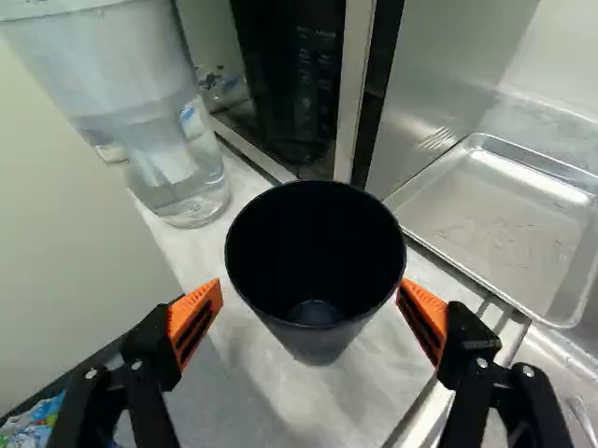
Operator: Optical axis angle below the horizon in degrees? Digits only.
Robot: 50
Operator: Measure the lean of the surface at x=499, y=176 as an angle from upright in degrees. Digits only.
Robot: 88
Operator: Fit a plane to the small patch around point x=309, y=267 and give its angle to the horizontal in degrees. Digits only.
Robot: 84
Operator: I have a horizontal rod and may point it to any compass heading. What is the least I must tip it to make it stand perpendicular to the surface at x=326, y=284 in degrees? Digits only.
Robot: 5
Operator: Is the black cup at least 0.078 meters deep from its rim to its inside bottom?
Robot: Yes
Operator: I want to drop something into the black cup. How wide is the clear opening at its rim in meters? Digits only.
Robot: 0.082
